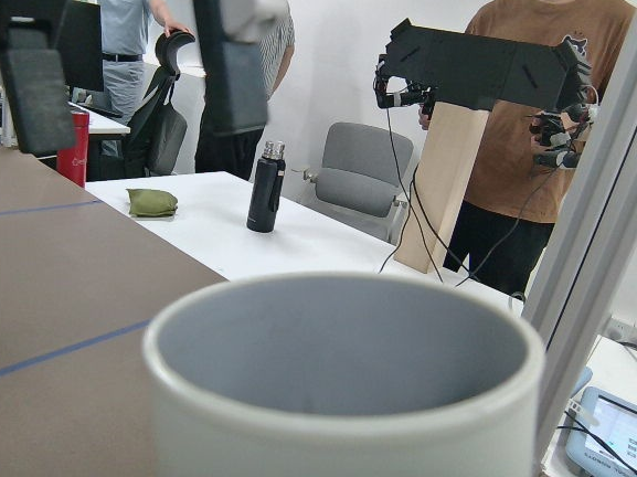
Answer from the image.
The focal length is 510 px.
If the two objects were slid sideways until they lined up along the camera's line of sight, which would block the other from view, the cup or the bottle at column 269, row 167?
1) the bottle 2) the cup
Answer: 2
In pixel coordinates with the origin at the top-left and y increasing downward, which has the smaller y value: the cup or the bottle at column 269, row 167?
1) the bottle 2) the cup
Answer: 1
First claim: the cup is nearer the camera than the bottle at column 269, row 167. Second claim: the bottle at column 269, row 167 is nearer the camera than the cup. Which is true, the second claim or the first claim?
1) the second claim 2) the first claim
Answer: 2
